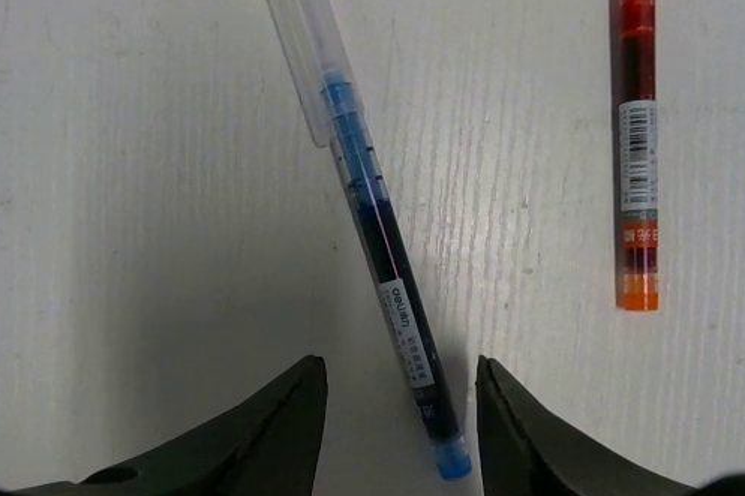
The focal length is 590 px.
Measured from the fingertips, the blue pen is 4 in away.
